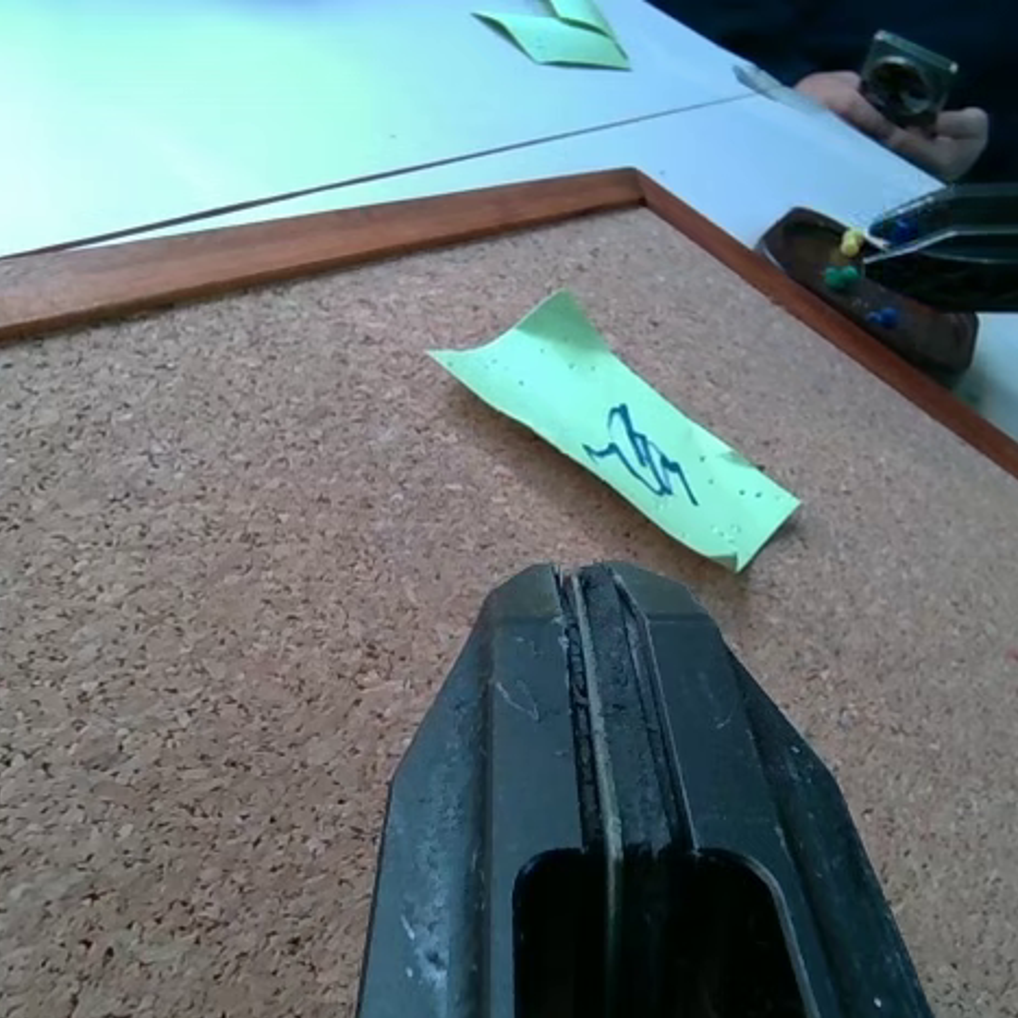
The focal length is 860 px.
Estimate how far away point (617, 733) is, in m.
0.067
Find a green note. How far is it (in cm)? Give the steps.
Position in the image: (550, 371)
Edges: (507, 331), (756, 549)
Apparent size = √((756 − 507)² + (549 − 331)²) = 331 px
True size ≈ 7.8 cm
Distance from the camera = focal length × true size / apparent size = 860 × 7.8 / 331 = 20.3 cm
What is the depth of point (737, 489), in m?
0.198
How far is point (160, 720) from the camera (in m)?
0.113
